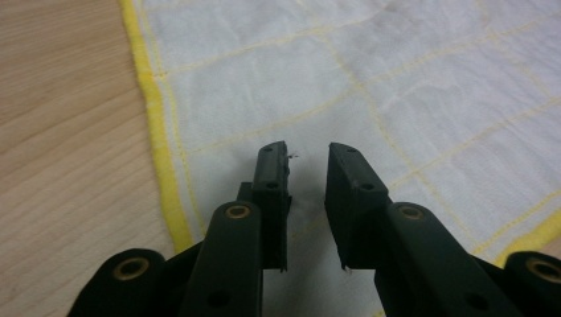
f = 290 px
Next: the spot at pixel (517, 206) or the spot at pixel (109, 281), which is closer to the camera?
the spot at pixel (109, 281)
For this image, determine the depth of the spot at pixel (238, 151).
120 millimetres
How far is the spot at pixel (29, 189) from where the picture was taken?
106 millimetres
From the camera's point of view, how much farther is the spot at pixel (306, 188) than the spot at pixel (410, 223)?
47 millimetres
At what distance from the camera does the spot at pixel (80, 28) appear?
147 millimetres
